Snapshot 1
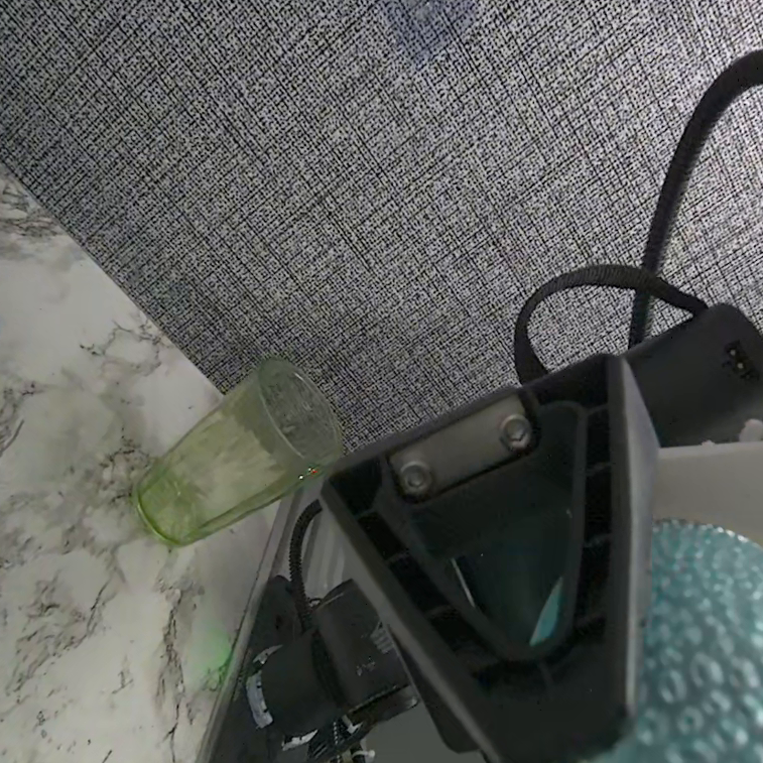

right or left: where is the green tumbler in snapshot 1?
left
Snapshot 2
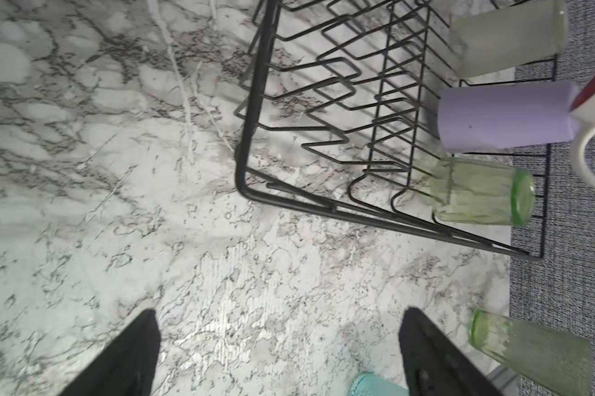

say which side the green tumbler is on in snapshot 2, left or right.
right
